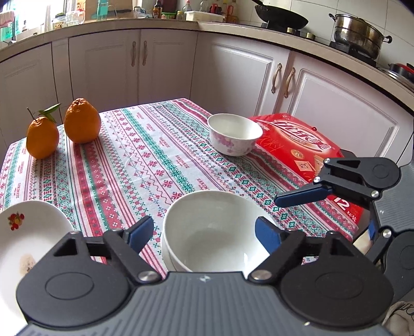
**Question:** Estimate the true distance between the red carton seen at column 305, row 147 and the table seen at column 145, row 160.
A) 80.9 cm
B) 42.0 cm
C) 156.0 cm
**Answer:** B)

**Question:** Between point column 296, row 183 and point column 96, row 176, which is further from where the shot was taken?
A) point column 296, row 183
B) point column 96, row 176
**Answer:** A)

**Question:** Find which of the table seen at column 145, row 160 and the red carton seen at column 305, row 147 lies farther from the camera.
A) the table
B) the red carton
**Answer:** B)

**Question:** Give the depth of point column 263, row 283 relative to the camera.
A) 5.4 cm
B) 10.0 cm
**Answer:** A)

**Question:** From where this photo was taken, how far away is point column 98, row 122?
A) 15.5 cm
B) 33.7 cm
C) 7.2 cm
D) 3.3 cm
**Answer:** B)

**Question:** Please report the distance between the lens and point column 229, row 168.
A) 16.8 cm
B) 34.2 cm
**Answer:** B)

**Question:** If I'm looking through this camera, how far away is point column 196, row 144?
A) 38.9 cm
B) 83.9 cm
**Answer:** A)

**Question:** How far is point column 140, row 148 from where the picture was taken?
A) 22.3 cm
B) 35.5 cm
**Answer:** B)

